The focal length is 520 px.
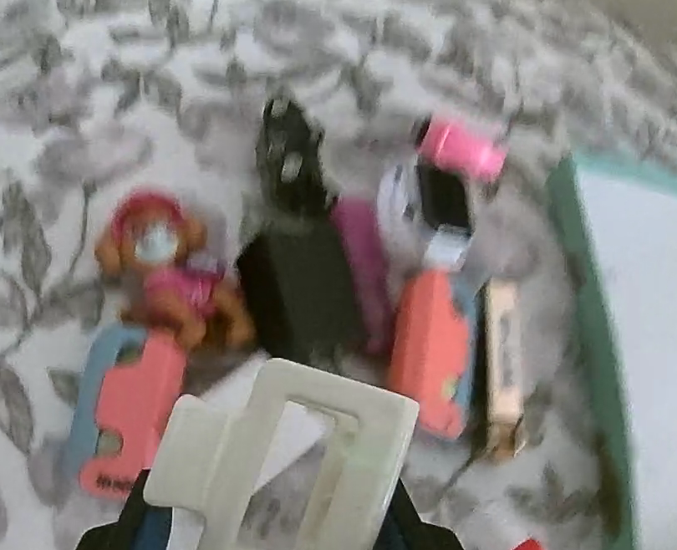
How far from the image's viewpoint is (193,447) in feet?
0.319

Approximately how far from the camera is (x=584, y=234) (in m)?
0.250

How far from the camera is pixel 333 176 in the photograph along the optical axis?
27.1 centimetres

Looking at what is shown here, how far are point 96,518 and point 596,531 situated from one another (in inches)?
9.31

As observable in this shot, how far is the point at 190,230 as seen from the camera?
0.222 meters

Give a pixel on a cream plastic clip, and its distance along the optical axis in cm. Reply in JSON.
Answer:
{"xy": [200, 455], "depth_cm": 9.7}

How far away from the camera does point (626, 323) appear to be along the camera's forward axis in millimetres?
262

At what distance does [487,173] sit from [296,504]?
18.0 centimetres

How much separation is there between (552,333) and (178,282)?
0.187 meters

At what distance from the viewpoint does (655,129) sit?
1.140 ft

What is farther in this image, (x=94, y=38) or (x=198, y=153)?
(x=94, y=38)

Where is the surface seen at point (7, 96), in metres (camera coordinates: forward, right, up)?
(0.269, -0.206, 0.125)

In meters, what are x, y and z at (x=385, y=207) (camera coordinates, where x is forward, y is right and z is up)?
(0.255, 0.024, 0.034)

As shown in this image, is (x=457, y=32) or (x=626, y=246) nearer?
(x=626, y=246)

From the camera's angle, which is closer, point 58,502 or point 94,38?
point 58,502

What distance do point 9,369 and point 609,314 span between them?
0.286 metres

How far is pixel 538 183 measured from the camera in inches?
11.70

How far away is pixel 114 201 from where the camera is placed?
245 millimetres
